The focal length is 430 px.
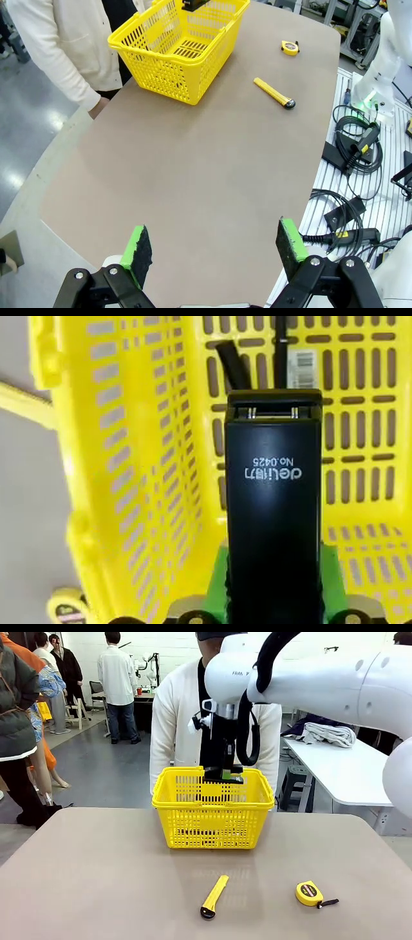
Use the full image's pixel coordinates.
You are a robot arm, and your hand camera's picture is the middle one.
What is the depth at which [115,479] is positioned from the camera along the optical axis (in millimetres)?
231

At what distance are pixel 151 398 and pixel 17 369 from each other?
18.9cm

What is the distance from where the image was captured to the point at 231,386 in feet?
1.19

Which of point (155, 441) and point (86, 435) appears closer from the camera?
point (86, 435)

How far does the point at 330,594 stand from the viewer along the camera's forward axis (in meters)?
0.12

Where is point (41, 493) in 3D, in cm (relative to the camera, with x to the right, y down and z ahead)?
(-17.2, 2.6, 42.9)

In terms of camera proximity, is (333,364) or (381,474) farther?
(381,474)

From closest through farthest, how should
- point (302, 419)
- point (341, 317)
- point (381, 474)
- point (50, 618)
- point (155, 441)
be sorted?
point (302, 419) < point (155, 441) < point (341, 317) < point (381, 474) < point (50, 618)

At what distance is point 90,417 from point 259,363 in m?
0.18

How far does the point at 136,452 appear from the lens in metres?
0.26

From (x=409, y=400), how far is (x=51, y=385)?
28.5cm

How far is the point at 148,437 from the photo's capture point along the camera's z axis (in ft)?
0.91

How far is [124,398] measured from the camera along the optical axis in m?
0.24

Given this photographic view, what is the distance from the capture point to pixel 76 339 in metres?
0.19

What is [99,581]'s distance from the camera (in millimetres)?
218

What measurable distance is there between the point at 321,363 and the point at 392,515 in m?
0.15

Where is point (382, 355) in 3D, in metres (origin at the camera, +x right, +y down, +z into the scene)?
(0.144, -0.094, 0.326)
